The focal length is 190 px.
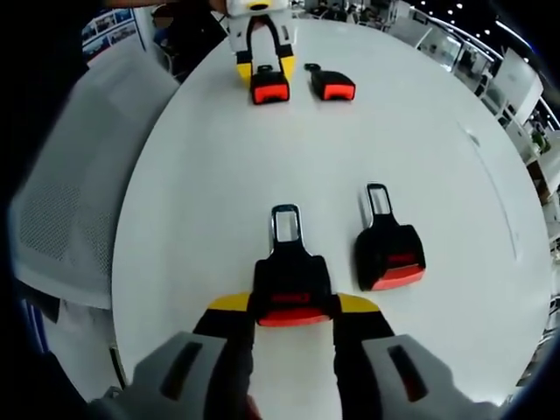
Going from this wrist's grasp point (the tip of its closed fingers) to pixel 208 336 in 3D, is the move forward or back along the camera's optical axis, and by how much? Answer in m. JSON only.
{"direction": "back", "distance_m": 0.066}

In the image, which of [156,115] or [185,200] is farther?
[156,115]

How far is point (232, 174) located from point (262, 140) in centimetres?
5.2

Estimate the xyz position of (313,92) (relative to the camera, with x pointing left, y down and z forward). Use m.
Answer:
(-0.040, -0.182, 0.231)

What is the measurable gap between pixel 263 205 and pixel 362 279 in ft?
0.327

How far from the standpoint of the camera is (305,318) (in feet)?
0.325

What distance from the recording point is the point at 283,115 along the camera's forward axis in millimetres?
206

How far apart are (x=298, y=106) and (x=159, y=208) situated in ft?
0.687

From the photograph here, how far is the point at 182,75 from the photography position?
1.231 metres

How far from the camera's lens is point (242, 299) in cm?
9.5

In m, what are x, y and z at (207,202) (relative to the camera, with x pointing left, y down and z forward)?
(0.074, -0.011, 0.161)

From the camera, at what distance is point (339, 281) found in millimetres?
130

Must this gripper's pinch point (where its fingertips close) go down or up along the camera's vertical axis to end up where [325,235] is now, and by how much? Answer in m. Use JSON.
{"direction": "up", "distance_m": 0.045}

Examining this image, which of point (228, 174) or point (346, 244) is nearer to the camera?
point (346, 244)

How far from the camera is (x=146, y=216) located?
0.519 ft

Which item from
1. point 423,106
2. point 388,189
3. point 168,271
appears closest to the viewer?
point 168,271

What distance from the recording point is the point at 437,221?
14.5cm

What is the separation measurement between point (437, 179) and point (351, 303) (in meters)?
0.187

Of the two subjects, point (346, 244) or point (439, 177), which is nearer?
point (346, 244)

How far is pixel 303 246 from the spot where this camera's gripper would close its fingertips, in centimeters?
4.0

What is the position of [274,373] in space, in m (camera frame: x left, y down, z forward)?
(0.010, 0.121, 0.102)

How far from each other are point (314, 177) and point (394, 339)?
0.144 meters

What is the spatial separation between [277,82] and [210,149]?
0.119m

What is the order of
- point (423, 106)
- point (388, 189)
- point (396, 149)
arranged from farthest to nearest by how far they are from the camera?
point (423, 106) → point (396, 149) → point (388, 189)

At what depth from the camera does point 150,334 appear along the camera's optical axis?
0.110 meters

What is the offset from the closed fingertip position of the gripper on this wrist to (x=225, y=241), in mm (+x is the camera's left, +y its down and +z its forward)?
(55, -39, 20)

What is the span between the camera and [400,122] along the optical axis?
20.4 cm
